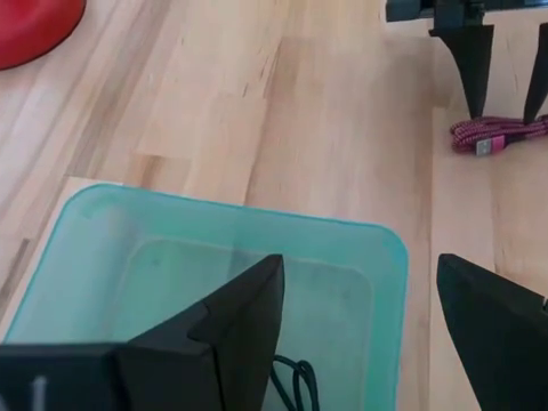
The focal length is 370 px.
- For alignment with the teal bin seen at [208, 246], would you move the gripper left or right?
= left
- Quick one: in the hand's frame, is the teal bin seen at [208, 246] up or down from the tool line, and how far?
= down by 57 mm
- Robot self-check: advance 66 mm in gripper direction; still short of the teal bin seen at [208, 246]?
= yes
